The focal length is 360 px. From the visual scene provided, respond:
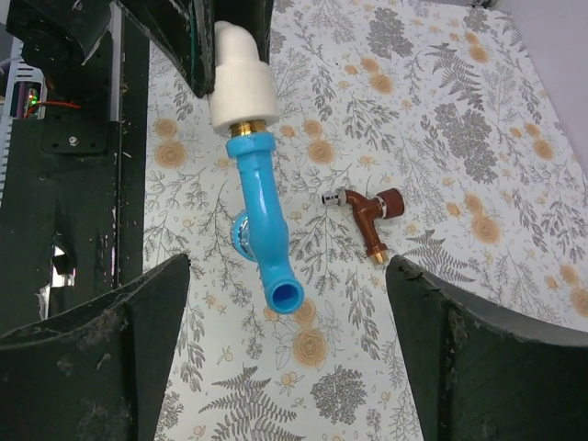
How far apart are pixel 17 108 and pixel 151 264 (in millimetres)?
259

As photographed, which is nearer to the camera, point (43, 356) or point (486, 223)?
point (43, 356)

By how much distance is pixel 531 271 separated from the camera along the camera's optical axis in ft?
1.673

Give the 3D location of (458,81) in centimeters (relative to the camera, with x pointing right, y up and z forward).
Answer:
(29.3, 24.7, 62.9)

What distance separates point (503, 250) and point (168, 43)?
508 mm

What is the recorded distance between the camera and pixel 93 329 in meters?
0.079

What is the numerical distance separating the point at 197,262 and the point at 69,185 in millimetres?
172

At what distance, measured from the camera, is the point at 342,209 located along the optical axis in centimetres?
48.0

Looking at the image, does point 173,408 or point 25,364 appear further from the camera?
point 173,408

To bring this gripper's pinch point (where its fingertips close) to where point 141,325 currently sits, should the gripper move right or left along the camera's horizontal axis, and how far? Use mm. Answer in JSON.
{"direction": "left", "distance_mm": 40}

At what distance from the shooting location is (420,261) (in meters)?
0.477

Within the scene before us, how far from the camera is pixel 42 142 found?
415 millimetres

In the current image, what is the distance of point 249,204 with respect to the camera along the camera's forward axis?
0.193 m

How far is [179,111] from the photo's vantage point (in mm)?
483

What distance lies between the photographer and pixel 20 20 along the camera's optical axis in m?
0.335

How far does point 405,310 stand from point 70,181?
0.418 m

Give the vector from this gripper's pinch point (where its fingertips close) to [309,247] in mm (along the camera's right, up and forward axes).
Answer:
(23, -15, 300)

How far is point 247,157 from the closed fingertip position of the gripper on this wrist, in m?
0.069

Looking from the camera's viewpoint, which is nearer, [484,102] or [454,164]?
[454,164]

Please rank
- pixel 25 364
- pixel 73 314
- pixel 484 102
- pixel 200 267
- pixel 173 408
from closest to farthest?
pixel 25 364, pixel 73 314, pixel 173 408, pixel 200 267, pixel 484 102

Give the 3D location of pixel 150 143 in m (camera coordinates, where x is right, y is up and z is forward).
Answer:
(-0.181, 0.099, 0.456)

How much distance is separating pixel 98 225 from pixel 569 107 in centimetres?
77.9

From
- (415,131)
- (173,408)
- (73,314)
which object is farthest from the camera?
(415,131)

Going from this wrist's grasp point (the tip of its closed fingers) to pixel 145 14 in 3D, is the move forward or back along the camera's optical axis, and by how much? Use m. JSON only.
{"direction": "forward", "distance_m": 0.042}

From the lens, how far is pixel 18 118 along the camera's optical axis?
425 mm

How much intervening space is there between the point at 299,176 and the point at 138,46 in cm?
30.3

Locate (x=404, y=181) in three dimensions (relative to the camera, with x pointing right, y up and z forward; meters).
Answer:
(0.162, 0.058, 0.521)
